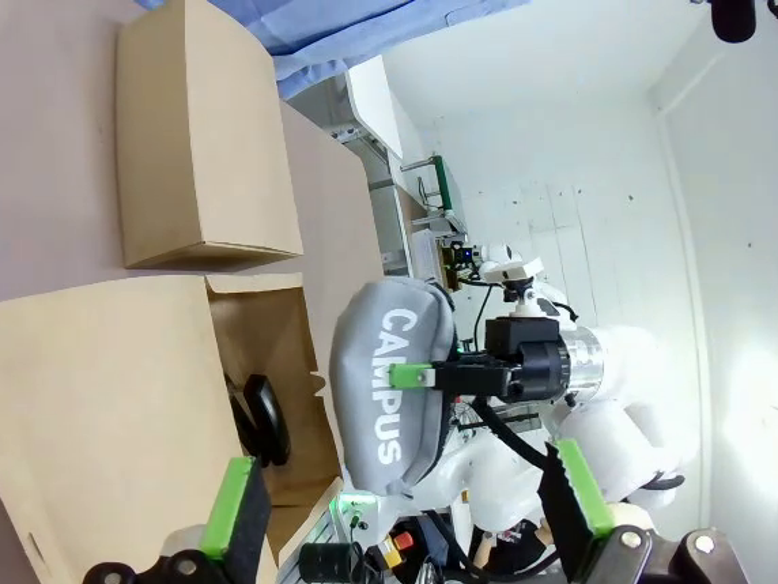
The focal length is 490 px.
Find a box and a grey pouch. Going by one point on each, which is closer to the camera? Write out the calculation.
Box: pixel (204, 173), depth ≈ 36.1 cm
Grey pouch: pixel (397, 320), depth ≈ 44.8 cm
Compare the depths: 36.1 < 44.8
Closer to the camera: box
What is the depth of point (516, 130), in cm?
341.6
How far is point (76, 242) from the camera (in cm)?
32.4
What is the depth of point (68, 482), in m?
0.204
